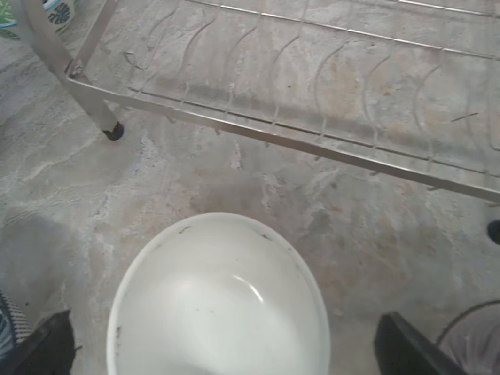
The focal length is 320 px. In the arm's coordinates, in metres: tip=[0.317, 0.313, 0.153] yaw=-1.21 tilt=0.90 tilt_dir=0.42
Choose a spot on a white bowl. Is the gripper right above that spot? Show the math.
White bowl: pixel (218, 355)
Spot straight below the gripper: (237, 316)
Offset right in the picture ~ -0.013 m
Offset up in the picture ~ -0.022 m
Picture right, in the arm's axes = (cos(yaw), sin(yaw)) = (cos(-1.21), sin(-1.21)) = (0.353, -0.936)
Picture up, in the arm's axes = (-sin(yaw), cos(yaw)) = (0.936, 0.353)
Move = offset right * picture right + offset up * picture up = -0.013 * (0.353, -0.936) + (-0.022) * (0.936, 0.353) = (-0.025, 0.004) m
Goal = tip + move = (0.317, 0.313) + (-0.025, 0.004) = (0.292, 0.317) m
Length of the move = sqrt((-0.025)**2 + 0.004**2) = 0.025 m
Lined up (within 0.02 m)? 0.025 >= 0.02, so no
